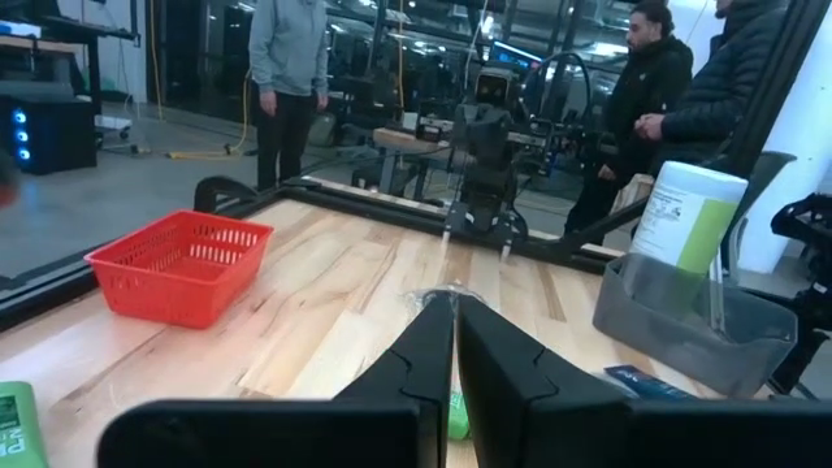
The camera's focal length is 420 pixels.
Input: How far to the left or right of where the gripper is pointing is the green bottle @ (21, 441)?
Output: 0.226 m left.
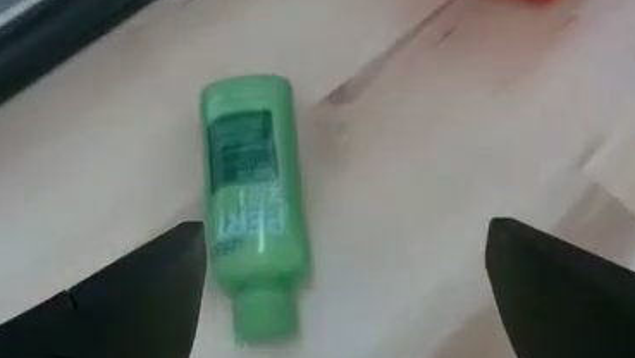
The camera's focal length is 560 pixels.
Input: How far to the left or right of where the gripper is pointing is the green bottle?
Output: 0.026 m left.
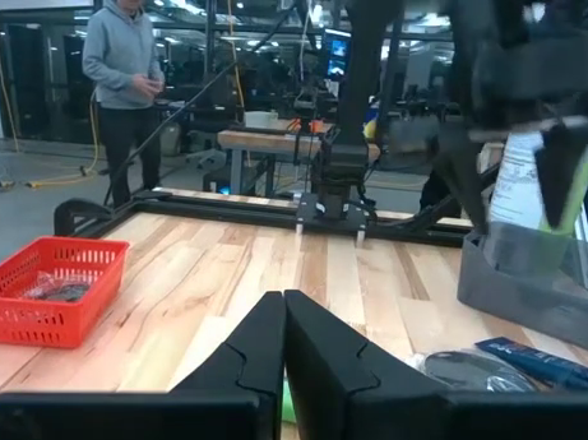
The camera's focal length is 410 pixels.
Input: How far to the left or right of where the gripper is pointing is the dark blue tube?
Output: 0.273 m right.
